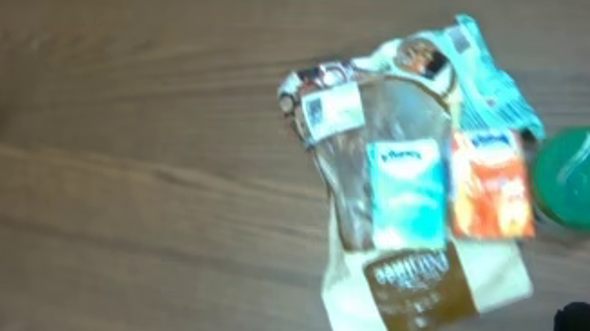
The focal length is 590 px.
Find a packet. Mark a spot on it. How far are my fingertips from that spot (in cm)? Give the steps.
Where the fingertips would meet: at (270, 330), depth ≈ 9.5 cm
Packet: at (415, 279), depth ≈ 42.7 cm
Ahead = object depth − fingertip depth = 42.7 − 9.5 = 33.2 cm
Right of the fingertips ≈ 10.5 cm
Down from the fingertips ≈ 8.5 cm
Total distance = √(ahead² + right² + down²) = √(33.2² + 10.5² + 8.5²) = 35.8 cm
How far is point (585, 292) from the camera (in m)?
0.43
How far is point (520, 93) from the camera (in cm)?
47.5
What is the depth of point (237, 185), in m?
0.52
